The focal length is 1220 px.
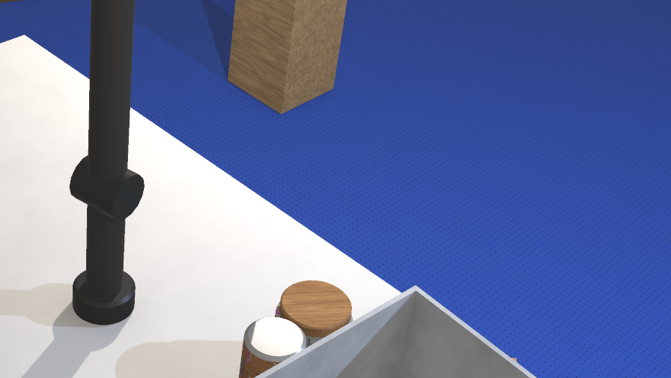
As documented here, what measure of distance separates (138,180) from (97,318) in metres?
0.186

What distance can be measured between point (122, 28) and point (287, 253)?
0.464 meters

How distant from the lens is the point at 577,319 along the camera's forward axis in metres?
2.625

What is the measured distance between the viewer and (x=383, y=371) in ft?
4.138

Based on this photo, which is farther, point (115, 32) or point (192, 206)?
point (192, 206)

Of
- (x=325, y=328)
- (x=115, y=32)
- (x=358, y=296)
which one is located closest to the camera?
(x=115, y=32)

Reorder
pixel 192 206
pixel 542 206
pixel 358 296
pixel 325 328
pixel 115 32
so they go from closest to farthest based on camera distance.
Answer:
pixel 115 32 → pixel 325 328 → pixel 358 296 → pixel 192 206 → pixel 542 206

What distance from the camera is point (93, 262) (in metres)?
1.389

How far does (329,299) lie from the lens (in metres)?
1.365

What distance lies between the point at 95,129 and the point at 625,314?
1.669m

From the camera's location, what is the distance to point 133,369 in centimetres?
138.0

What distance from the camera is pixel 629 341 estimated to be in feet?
8.496

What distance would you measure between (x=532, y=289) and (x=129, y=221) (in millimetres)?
1315

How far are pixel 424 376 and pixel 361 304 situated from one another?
277 mm

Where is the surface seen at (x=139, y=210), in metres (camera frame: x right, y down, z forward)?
(-0.257, 0.028, 1.607)

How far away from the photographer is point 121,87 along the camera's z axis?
49.30 inches

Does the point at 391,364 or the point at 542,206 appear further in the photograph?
the point at 542,206

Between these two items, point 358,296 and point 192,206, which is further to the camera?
point 192,206

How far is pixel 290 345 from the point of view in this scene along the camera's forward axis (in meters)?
1.271

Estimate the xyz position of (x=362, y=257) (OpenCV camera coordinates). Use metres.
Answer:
(0.059, 0.151, 2.691)

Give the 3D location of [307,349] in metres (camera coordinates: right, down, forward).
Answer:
(-0.026, 0.148, 1.130)

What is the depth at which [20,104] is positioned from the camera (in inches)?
69.34

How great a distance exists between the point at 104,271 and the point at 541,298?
146.2cm
